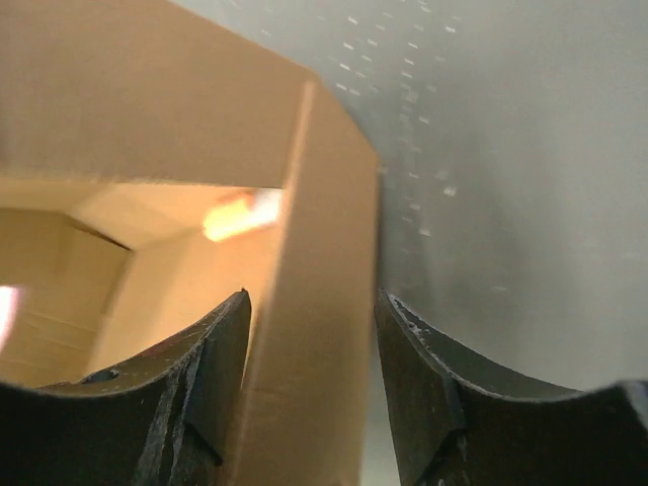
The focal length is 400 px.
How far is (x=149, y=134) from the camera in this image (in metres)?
0.105

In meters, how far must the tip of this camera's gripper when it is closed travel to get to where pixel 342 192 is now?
0.049

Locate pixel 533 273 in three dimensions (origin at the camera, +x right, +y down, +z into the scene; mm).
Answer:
(88, 12, 166)

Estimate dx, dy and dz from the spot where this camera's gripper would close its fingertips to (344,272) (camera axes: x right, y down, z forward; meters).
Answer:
(0.012, -0.009, 0.014)

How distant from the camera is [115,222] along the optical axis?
0.940 ft

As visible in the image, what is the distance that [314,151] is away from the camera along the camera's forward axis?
0.157 meters

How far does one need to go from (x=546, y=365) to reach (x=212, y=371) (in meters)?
0.136

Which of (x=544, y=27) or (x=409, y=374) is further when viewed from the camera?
(x=544, y=27)

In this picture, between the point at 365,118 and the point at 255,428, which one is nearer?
the point at 255,428

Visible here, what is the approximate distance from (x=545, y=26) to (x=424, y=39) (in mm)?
56

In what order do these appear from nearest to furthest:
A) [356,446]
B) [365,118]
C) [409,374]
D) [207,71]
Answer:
[409,374]
[207,71]
[356,446]
[365,118]

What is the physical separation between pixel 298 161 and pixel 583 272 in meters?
0.120

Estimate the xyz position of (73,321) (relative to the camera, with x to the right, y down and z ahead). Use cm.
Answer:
(-19.0, 5.7, 29.8)

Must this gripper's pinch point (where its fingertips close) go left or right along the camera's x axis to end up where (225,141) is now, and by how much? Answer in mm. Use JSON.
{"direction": "left", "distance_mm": 27}

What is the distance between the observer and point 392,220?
206 mm

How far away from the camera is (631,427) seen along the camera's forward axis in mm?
35

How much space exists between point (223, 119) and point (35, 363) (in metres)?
0.265

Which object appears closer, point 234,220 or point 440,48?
point 440,48

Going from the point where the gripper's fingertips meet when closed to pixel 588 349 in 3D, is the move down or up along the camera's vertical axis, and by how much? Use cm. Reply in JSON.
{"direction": "down", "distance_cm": 2.0}

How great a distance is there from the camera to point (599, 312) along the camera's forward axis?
151 millimetres

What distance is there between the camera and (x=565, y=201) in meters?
0.161

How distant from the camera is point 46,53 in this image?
0.088 meters

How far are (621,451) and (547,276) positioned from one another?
0.467ft

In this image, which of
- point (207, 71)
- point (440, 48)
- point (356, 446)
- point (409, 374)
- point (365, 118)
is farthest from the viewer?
point (365, 118)

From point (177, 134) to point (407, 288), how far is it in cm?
13.1

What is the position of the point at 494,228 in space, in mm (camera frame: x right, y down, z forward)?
(76, -8, 176)

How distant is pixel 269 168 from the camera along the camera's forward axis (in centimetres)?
14.0
